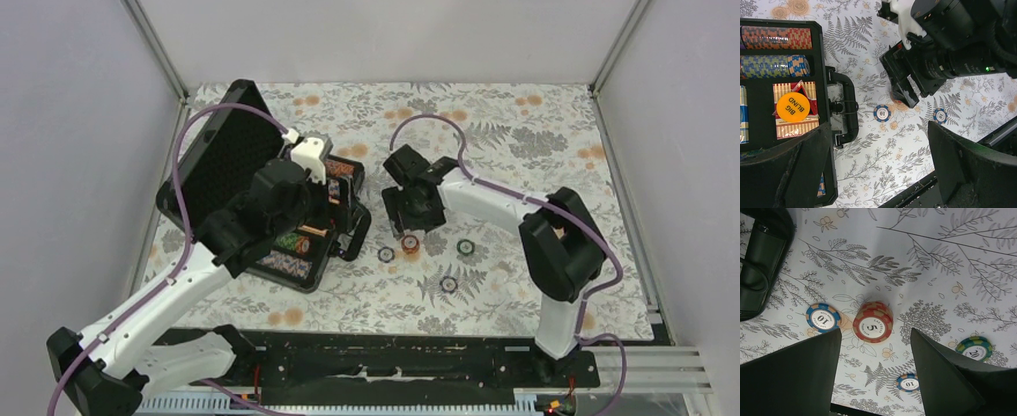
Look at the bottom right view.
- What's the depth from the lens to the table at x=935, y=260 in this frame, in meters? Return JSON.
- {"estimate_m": 0.15}
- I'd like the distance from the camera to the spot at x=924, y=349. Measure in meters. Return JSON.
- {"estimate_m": 0.11}
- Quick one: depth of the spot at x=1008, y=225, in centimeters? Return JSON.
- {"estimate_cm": 13}
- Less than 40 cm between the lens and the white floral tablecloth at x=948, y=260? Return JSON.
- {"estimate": true}
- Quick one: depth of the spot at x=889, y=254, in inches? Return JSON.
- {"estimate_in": 6}
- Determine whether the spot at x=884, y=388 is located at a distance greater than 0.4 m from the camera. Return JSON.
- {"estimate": false}
